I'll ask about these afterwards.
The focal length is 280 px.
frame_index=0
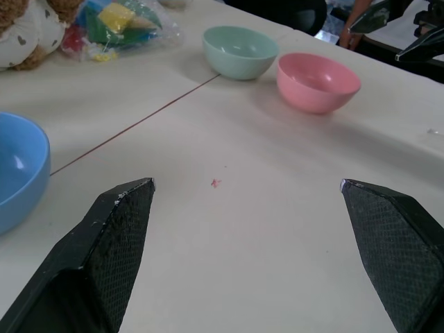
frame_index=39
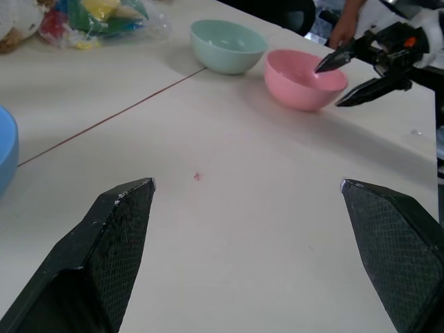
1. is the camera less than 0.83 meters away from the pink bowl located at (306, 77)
yes
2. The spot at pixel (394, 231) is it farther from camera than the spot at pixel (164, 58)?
no
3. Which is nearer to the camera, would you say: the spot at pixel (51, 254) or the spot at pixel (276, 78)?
Pretty sure it's the spot at pixel (51, 254).
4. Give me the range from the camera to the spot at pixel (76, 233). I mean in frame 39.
0.063 meters, roughly.
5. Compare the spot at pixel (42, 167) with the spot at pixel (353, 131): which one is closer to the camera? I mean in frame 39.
The spot at pixel (42, 167), I think.
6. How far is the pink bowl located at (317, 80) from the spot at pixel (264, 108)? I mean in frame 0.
Around 0.118 meters, point to point.
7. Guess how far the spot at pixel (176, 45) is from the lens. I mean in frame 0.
I'd say 0.498 meters.
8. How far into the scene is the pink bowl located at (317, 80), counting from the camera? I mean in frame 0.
The pink bowl located at (317, 80) sits about 0.448 meters away.
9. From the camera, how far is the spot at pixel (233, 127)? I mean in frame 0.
Estimated at 0.361 meters.
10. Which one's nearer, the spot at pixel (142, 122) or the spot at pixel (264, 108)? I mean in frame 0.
The spot at pixel (142, 122) is nearer the lens.
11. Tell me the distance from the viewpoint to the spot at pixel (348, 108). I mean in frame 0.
Roughly 0.453 meters from the viewpoint.
